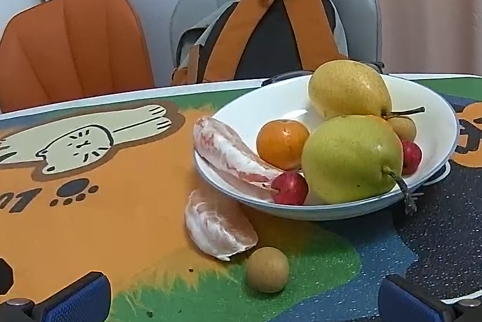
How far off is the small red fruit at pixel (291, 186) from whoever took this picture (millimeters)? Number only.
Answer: 278
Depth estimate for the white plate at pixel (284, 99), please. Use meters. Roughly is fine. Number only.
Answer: 0.39
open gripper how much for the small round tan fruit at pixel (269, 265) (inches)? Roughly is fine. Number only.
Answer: 1
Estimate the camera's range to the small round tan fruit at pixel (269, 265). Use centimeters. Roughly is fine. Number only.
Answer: 24
